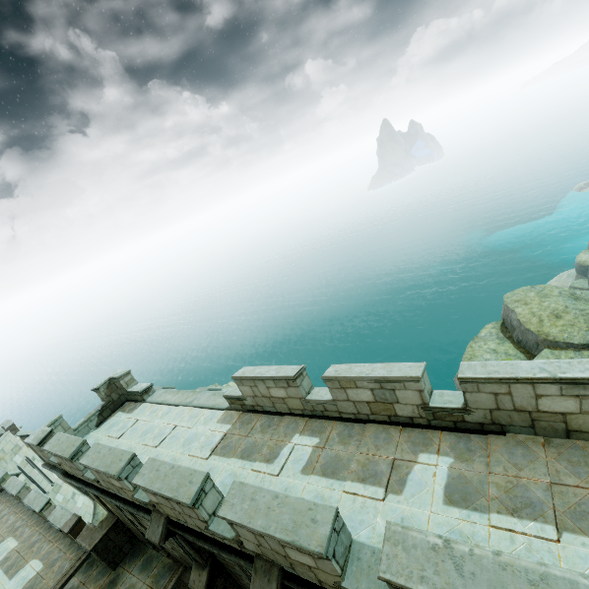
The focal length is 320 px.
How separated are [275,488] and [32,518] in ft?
64.6

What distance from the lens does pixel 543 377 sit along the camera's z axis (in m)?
5.16

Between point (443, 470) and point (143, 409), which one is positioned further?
point (143, 409)

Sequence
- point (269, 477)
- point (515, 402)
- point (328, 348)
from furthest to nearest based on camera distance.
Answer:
point (328, 348), point (269, 477), point (515, 402)

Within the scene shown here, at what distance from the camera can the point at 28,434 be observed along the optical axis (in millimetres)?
27461

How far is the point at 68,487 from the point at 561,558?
3734 centimetres

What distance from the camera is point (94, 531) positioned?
12423 millimetres

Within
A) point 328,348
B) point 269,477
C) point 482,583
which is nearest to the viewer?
point 482,583

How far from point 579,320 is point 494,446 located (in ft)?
34.1

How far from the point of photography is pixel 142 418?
1259 cm

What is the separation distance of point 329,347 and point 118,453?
55.2m

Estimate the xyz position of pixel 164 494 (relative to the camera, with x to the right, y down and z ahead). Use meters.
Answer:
(-2.67, 4.17, 6.52)

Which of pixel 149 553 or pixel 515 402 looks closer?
pixel 515 402

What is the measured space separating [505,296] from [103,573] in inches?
851

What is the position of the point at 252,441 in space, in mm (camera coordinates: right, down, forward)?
(-1160, 4142, 8760)

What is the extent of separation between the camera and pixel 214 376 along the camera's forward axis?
75392 millimetres

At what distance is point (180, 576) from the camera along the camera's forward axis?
11066 mm

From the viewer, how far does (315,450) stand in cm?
760

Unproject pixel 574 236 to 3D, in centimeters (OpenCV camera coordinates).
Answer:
(5072, -1021, 5603)

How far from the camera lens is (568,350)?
12.0 meters

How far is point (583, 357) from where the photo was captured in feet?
37.8

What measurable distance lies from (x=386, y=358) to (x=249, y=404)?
52.3 meters

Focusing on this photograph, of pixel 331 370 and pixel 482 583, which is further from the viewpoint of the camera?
pixel 331 370
